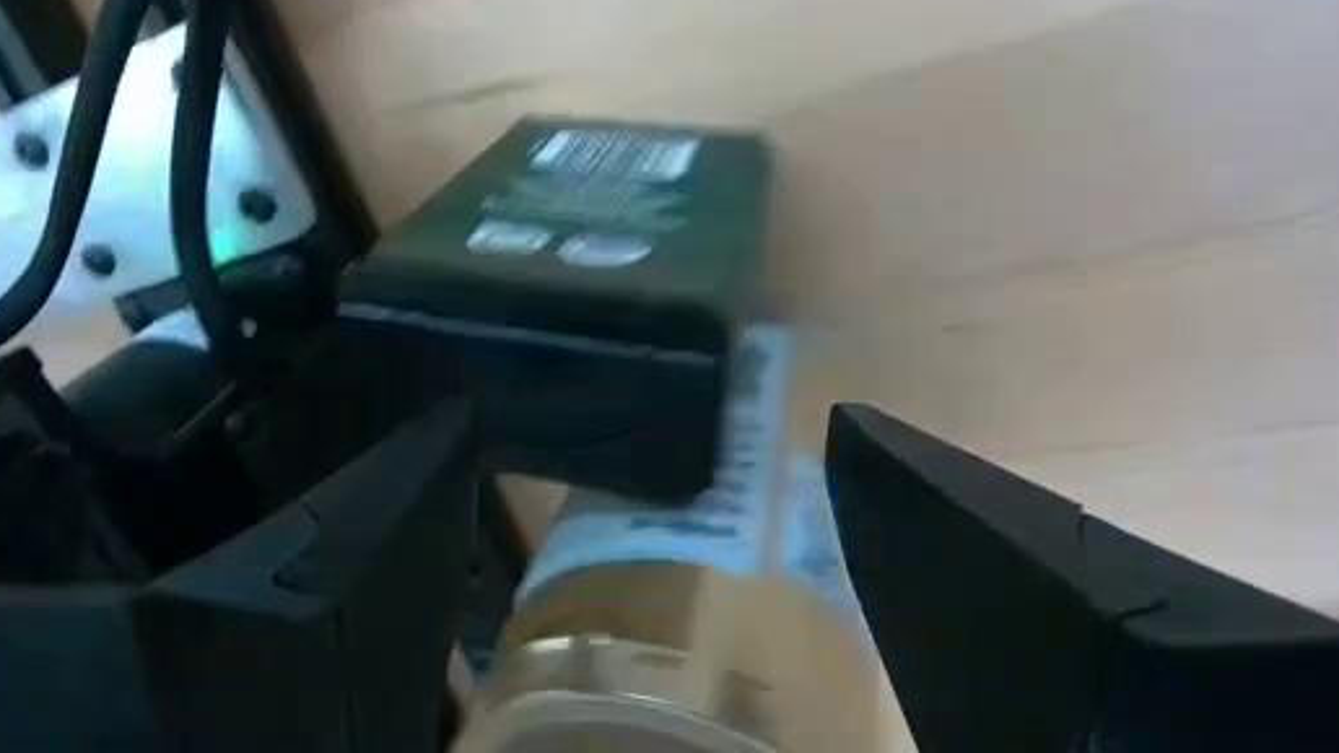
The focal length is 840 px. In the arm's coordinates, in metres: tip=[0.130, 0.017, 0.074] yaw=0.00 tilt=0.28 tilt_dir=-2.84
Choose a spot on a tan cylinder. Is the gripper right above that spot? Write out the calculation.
Tan cylinder: pixel (624, 663)
Spot straight below the gripper: (639, 420)
Offset right in the image ≈ 0.004 m
Offset up in the image ≈ -0.019 m
Image right, in the arm's axes = (cos(yaw), sin(yaw)) = (cos(0.00), sin(0.00)) = (1.000, 0.000)
Image up, in the arm's axes = (-sin(yaw), cos(yaw)) = (0.000, 1.000)
Move = offset right · image right + offset up · image up = 0.004 · (1.000, 0.000) + (-0.019) · (0.000, 1.000) = (0.004, -0.019) m
New position = tip + move = (0.130, 0.017) + (0.004, -0.019) = (0.134, -0.002) m
Distance to move = √(0.004² + (-0.019)²) = 0.019 m
Lined up (within 0.02 m)? 0.019 < 0.02, so yes
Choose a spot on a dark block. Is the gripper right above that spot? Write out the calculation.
Dark block: pixel (574, 286)
Spot straight below the gripper: (639, 420)
Offset right in the image ≈ -0.010 m
Offset up in the image ≈ 0.017 m
Image right, in the arm's axes = (cos(yaw), sin(yaw)) = (cos(0.00), sin(0.00)) = (1.000, 0.000)
Image up, in the arm's axes = (-sin(yaw), cos(yaw)) = (0.000, 1.000)
Move = offset right · image right + offset up · image up = -0.010 · (1.000, 0.000) + 0.017 · (0.000, 1.000) = (-0.010, 0.017) m
New position = tip + move = (0.130, 0.017) + (-0.010, 0.017) = (0.120, 0.034) m
Distance to move = √((-0.010)² + 0.017²) = 0.01972 m
Lined up (within 0.02 m)? 0.01972 < 0.02, so yes
